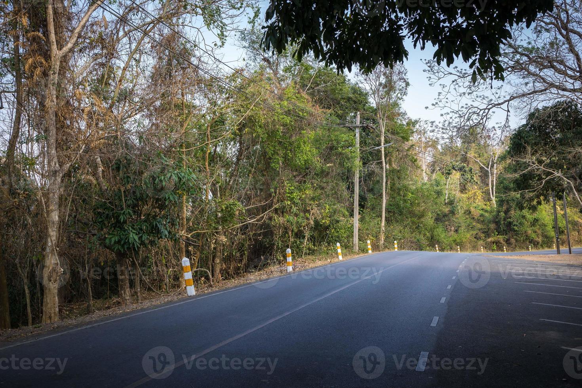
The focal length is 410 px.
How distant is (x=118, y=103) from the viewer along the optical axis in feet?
38.9

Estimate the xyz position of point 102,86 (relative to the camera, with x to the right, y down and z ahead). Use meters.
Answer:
(-5.42, -3.11, 11.77)

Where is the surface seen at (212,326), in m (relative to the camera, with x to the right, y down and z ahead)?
(-1.36, 2.28, 7.05)

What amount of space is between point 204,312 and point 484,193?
60.3 m

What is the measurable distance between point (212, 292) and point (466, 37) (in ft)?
28.4

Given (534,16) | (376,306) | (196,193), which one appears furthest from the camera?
(196,193)

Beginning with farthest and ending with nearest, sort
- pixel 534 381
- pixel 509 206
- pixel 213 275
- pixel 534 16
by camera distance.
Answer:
1. pixel 509 206
2. pixel 213 275
3. pixel 534 16
4. pixel 534 381

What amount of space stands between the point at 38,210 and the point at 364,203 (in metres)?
29.3

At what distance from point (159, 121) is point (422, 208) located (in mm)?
33995

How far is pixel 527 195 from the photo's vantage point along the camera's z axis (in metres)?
25.5

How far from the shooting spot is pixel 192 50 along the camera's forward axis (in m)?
13.6

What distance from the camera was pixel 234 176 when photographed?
59.9ft

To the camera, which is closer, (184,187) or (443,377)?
(443,377)

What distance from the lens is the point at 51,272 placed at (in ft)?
33.4

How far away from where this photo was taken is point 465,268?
55.5ft

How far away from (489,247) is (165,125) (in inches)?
1930

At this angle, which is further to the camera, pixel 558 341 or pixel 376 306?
pixel 376 306

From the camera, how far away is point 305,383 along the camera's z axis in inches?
176

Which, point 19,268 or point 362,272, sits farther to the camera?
point 362,272

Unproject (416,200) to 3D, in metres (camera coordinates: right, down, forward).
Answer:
(12.48, 0.69, 40.59)

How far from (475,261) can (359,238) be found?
1127 cm

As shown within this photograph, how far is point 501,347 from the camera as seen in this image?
595 cm

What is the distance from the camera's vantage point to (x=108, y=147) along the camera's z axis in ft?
34.4
